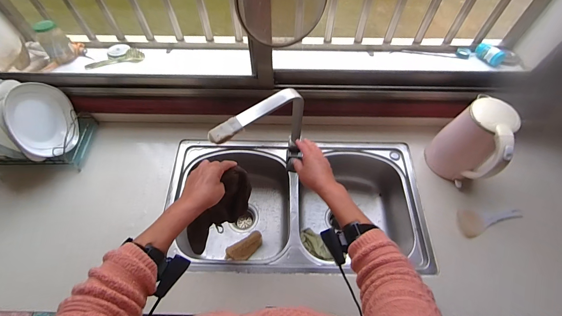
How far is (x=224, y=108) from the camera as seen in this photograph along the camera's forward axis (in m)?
1.04

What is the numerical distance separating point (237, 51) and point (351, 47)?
0.43 metres

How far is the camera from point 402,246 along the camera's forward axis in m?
0.85

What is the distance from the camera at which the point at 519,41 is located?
97.4cm

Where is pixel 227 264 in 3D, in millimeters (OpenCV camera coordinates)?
(-144, 288, 741)

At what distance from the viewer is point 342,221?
54.7 centimetres

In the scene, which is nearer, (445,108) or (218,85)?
(445,108)

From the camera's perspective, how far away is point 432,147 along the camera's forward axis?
87.3cm

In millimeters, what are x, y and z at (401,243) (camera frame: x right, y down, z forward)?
(379, 271, 866)

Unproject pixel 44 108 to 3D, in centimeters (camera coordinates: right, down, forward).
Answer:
(-69.7, -14.6, 81.2)

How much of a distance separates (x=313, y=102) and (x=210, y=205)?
0.53 meters

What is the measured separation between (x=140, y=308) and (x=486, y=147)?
837mm

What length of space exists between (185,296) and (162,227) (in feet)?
1.08

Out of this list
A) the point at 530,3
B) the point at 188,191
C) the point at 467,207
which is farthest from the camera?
the point at 530,3

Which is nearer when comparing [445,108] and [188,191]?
[188,191]

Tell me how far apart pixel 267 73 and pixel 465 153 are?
60.8 cm

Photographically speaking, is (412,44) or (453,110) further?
(412,44)

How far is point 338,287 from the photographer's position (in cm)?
70.1

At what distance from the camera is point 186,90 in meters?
1.01

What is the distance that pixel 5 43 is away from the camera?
0.94 metres

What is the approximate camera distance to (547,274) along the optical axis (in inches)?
32.37

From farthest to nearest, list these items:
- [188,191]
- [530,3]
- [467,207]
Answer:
[530,3]
[467,207]
[188,191]

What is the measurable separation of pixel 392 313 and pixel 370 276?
105 mm
